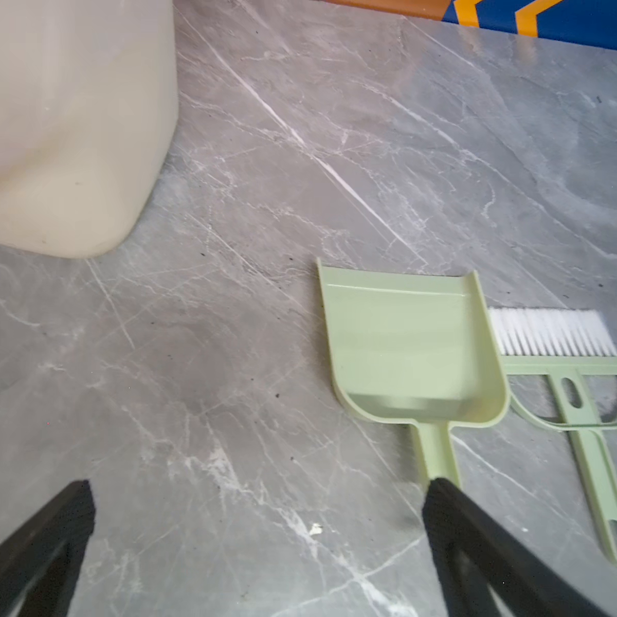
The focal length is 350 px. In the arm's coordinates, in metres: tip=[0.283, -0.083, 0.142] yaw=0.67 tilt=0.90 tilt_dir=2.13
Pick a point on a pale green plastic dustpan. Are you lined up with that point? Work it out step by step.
Pale green plastic dustpan: pixel (418, 374)
Spot straight below the gripper: (231, 484)
Gap right in the image ≈ 0.133 m
Gap up in the image ≈ 0.065 m
Image right, in the arm's axes = (cos(yaw), sin(yaw)) = (cos(0.67), sin(0.67)) = (0.784, 0.621)
Image up, in the arm's axes = (-sin(yaw), cos(yaw)) = (-0.621, 0.784)
Move = gap right * image right + gap up * image up = 0.133 * (0.784, 0.621) + 0.065 * (-0.621, 0.784) = (0.064, 0.134) m
New position = tip + move = (0.283, -0.083) + (0.064, 0.134) = (0.347, 0.051) m
Length of the move = sqrt(0.064^2 + 0.134^2) = 0.148 m
Lined up (within 0.02 m)? 0.148 >= 0.02, so no
